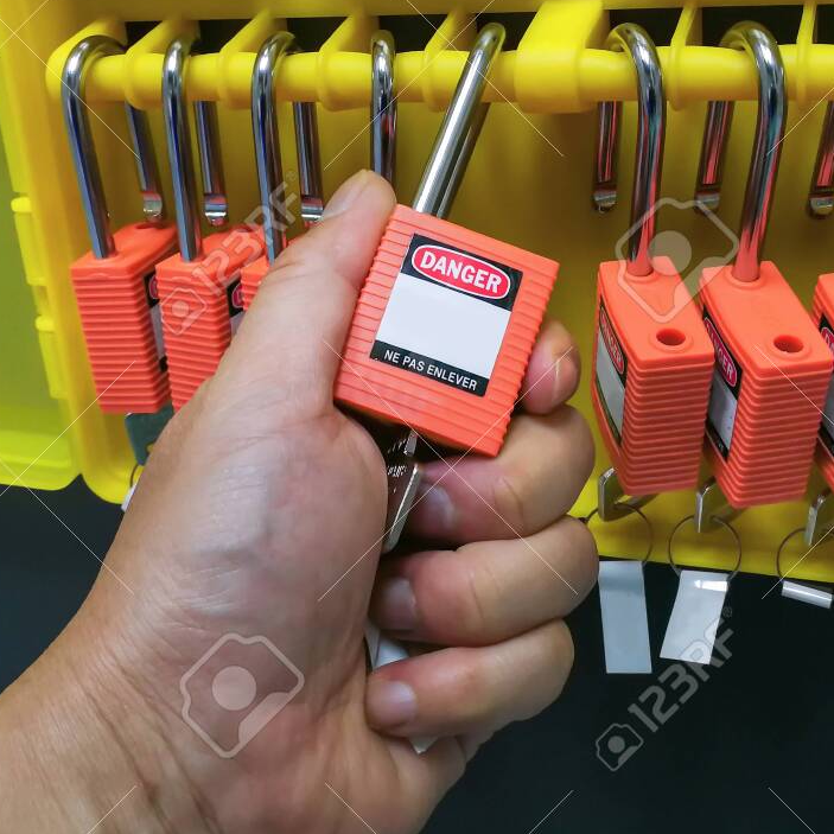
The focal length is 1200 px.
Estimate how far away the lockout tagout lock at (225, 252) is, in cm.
34.2
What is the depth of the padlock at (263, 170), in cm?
33.4
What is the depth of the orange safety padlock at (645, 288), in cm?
29.9
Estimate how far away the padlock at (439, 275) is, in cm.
28.7
